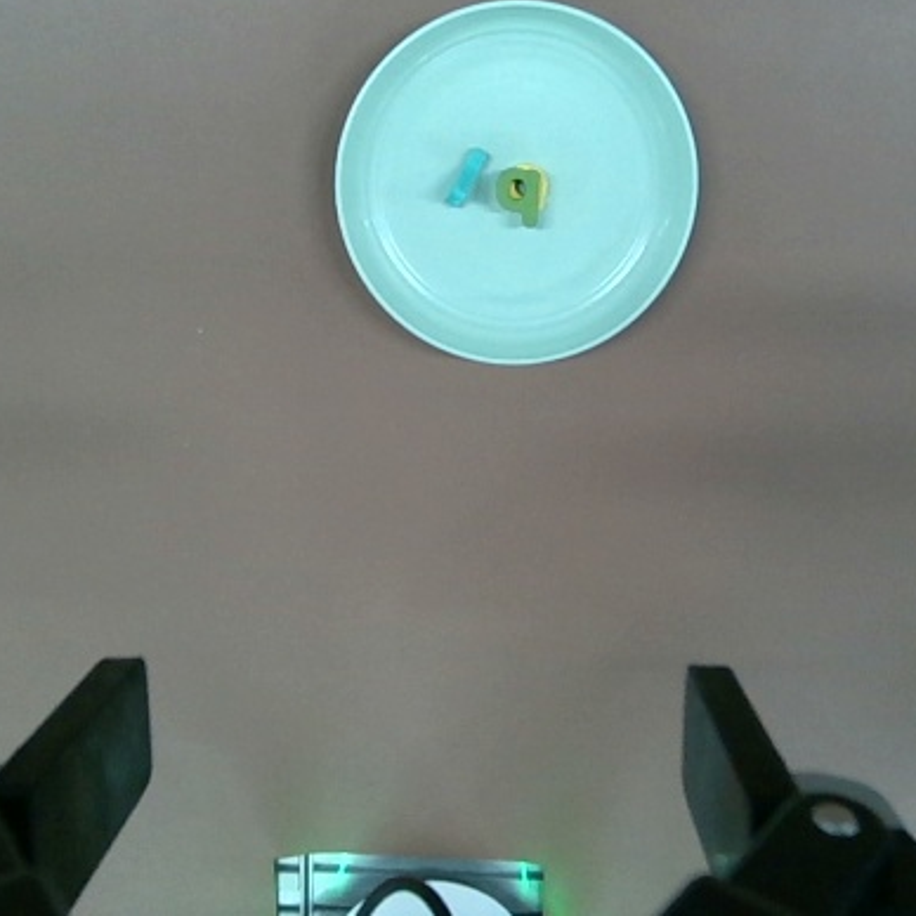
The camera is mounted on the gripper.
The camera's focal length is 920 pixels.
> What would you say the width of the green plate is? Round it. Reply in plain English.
About 0.20 m, judging by the image.
